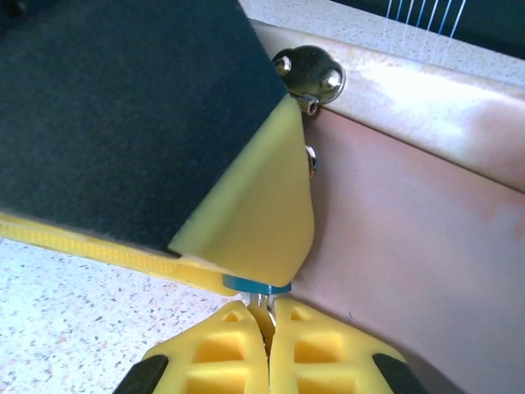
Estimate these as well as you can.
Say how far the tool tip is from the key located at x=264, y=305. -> 0.010 metres in a straight line.
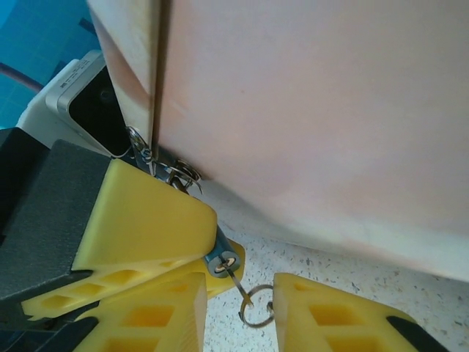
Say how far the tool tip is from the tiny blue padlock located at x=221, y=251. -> 0.013 metres in a straight line.
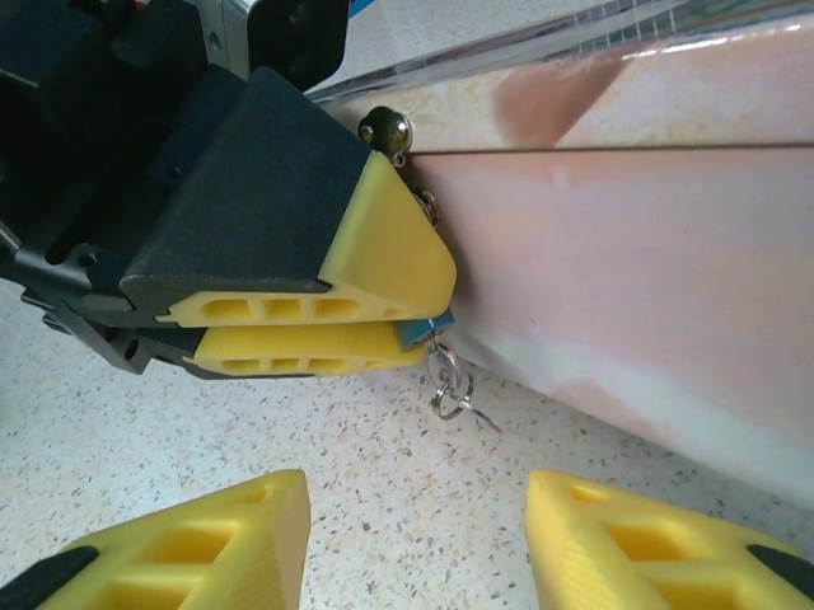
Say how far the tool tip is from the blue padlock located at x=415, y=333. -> 0.048 metres in a straight line.
